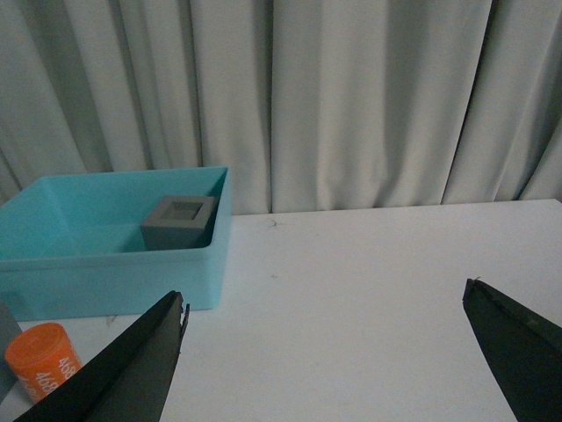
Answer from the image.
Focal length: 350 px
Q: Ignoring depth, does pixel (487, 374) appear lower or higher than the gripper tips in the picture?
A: Lower
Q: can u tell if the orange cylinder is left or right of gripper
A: Left
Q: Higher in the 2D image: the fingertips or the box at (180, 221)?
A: The box at (180, 221)
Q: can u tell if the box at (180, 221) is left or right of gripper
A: Left
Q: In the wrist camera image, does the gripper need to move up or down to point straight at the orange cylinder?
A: Down
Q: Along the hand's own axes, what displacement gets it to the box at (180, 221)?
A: 14.7 cm left, then 17.7 cm down, then 33.4 cm forward
